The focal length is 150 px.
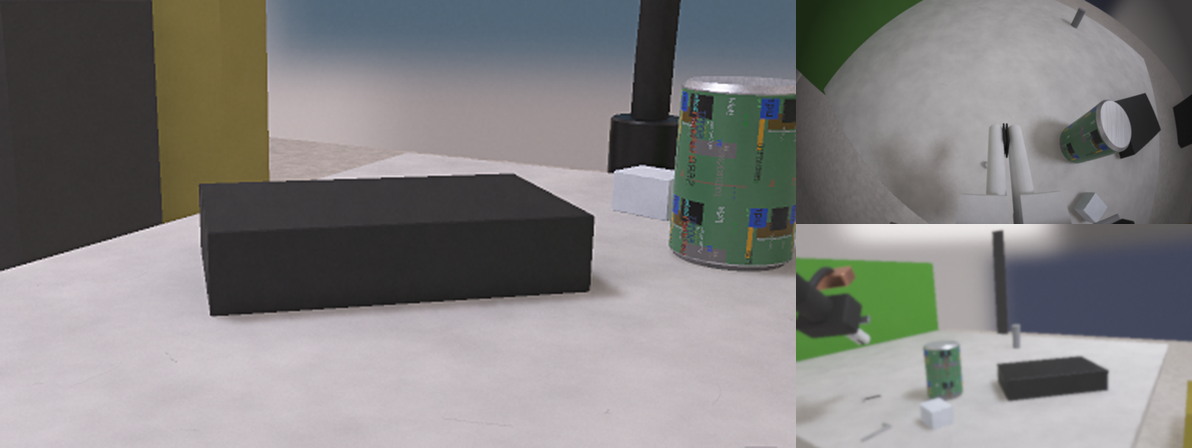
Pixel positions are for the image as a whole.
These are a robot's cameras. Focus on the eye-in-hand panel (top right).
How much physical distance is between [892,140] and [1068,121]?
0.333 meters

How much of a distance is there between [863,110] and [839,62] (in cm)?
27.0

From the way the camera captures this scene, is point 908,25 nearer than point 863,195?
Yes

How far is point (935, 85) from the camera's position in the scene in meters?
0.274

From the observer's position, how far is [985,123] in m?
0.251

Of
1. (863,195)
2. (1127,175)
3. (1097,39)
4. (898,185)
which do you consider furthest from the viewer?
(863,195)

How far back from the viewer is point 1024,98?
10.95 inches

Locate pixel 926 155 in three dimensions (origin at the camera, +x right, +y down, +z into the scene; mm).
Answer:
(-109, 71, 218)

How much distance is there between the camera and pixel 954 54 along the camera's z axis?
0.314 metres

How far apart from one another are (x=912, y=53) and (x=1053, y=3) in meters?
0.615

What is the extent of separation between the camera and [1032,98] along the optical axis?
10.99 inches

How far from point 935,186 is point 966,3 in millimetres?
559

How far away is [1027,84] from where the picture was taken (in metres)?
0.293

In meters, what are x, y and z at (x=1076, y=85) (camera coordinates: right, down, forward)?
(0.192, -0.061, 0.306)

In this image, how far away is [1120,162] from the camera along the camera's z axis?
233 millimetres

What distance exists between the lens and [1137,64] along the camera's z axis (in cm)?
41.0

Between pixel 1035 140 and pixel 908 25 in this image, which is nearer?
pixel 1035 140
